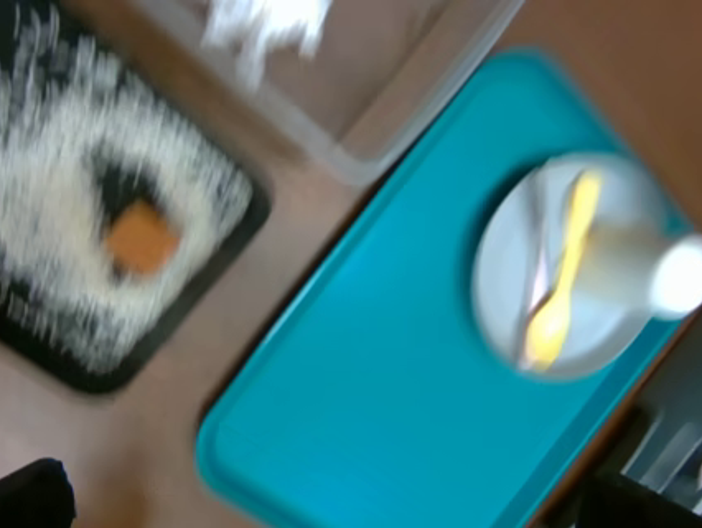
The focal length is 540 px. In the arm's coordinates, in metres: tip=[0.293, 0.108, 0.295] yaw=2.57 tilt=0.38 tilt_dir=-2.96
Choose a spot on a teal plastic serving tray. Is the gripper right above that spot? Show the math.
Teal plastic serving tray: at (384, 444)
Going straight down, the gripper lands at: (207, 263)
Offset right in the image ≈ 0.140 m
Offset up in the image ≈ -0.158 m
Image right, in the arm's axes = (cos(yaw), sin(yaw)) = (cos(2.57), sin(2.57)) = (-0.841, 0.541)
Image up, in the arm's axes = (-sin(yaw), cos(yaw)) = (-0.541, -0.841)
Move = offset right * image right + offset up * image up = 0.140 * (-0.841, 0.541) + (-0.158) * (-0.541, -0.841) = (-0.032, 0.209) m
Target = tip + move = (0.293, 0.108) + (-0.032, 0.209) = (0.261, 0.317) m
Distance to move = sqrt((-0.032)^2 + 0.209^2) = 0.211 m
Lined up (within 0.02 m)? 0.211 >= 0.02, so no
